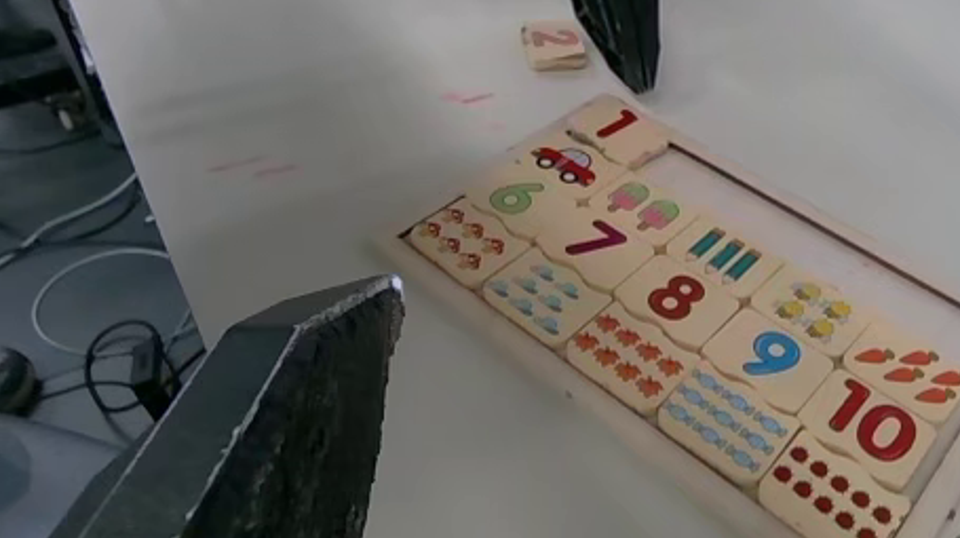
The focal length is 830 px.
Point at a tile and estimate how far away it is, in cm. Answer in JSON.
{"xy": [714, 414], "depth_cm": 24.3}
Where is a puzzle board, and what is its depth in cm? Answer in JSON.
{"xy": [779, 366], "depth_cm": 25.7}
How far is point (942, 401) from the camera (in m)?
0.251
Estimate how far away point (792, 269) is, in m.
0.287
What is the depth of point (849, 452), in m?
0.236
